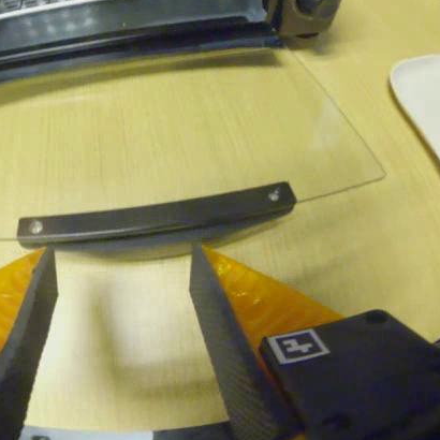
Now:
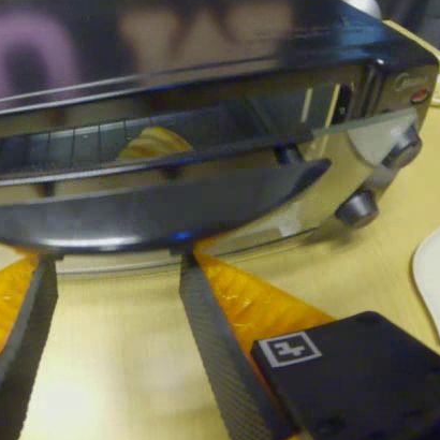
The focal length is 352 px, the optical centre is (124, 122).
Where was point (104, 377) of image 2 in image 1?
[81, 158]
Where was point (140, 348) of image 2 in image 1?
[118, 126]
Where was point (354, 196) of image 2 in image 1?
out of view
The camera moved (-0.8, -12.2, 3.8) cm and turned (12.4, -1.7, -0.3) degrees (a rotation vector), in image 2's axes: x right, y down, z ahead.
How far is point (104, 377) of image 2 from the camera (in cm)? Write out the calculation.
Match in image 1: (81, 158)
Lens distortion: too large to triangulate
Depth: about 17.5 cm
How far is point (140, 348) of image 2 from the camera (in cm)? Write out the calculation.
Match in image 1: (118, 126)
Lens distortion: too large to triangulate
Depth: about 19.2 cm
